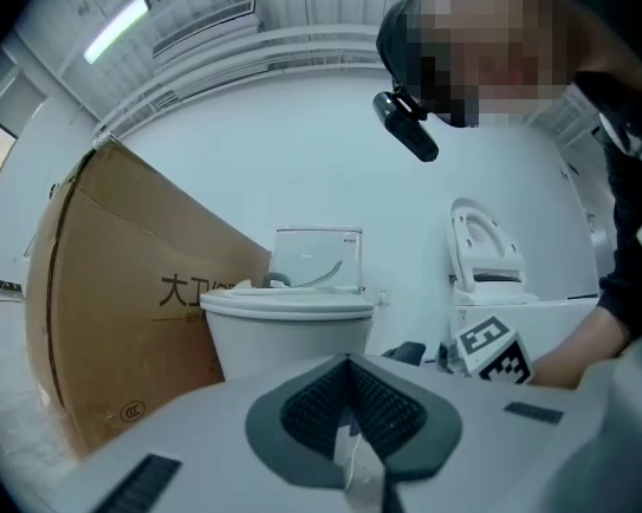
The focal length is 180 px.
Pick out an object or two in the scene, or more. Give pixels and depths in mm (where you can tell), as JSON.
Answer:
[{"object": "toilet", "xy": [285, 329], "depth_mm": 215}, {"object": "cardboard box", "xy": [117, 318]}]

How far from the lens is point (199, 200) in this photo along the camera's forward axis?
1110 millimetres

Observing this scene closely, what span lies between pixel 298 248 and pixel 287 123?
110.0cm

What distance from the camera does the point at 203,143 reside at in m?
1.27

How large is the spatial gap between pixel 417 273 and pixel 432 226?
28.9 cm

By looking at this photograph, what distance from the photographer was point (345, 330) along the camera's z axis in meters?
0.24

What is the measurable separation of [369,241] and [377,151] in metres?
0.63

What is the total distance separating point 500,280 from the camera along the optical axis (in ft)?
1.85

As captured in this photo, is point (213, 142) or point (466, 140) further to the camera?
point (213, 142)

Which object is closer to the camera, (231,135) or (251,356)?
(251,356)

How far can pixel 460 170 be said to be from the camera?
93.6cm

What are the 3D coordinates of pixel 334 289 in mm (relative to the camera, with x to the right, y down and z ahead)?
(44, 112, 605)

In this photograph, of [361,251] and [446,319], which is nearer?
[361,251]

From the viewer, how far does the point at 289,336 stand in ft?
0.71

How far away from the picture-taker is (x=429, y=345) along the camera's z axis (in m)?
0.74

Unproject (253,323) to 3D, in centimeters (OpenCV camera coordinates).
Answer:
(-8.7, 8.4, 21.5)

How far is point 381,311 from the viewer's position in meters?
0.81

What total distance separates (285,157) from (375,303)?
1.04 m
